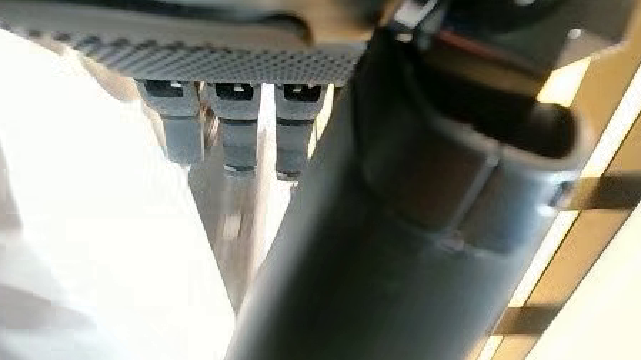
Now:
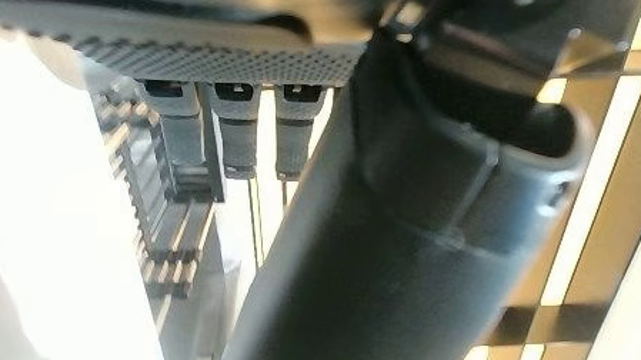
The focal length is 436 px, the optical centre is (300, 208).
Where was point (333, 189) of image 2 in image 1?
on the gripper
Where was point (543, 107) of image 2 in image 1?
on the gripper
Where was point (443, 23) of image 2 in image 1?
on the gripper
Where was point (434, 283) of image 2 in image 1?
on the gripper
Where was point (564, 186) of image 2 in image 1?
on the gripper
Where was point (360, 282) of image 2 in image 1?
on the gripper
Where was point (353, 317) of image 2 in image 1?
on the gripper
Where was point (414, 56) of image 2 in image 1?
on the gripper
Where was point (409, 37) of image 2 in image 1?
on the gripper
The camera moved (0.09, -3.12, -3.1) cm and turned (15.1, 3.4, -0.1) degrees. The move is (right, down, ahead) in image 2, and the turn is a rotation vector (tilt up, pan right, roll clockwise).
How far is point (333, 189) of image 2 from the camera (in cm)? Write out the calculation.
Match in image 1: it moves with the camera, so can't triangulate
Depth by eye ≈ 5.5 cm
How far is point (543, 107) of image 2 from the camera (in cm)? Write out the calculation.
Match in image 1: it moves with the camera, so can't triangulate
Depth by eye ≈ 5.2 cm
